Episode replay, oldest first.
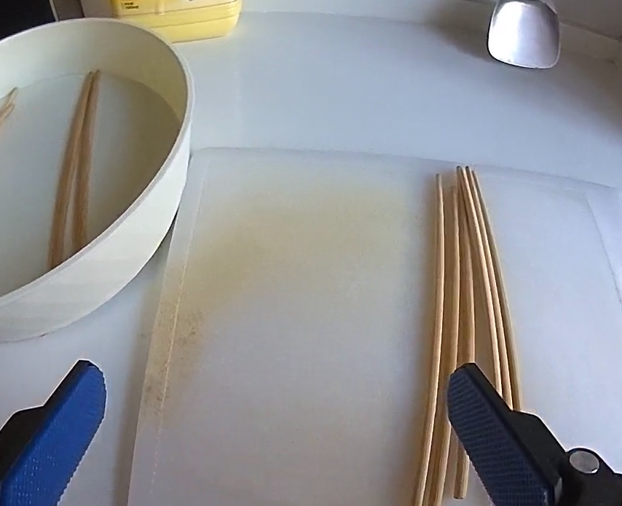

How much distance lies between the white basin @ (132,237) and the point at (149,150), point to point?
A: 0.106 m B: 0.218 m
A

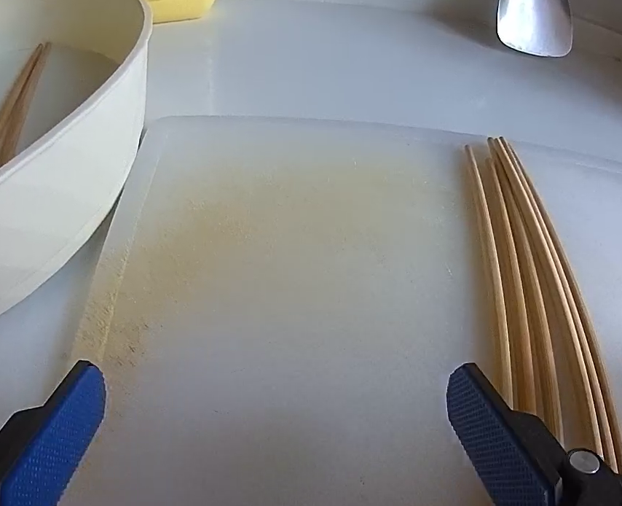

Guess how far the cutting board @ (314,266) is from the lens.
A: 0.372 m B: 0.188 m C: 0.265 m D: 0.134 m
B

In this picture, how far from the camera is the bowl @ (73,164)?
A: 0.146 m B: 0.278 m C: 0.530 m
A

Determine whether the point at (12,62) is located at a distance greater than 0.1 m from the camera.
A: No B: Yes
B

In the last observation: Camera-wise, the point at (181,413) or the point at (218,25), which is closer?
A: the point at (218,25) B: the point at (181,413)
B

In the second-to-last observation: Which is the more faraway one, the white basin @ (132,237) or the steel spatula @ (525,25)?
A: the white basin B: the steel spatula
B

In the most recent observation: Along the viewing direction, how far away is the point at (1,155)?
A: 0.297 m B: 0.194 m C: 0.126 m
B

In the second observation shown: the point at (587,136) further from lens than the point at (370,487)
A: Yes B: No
A

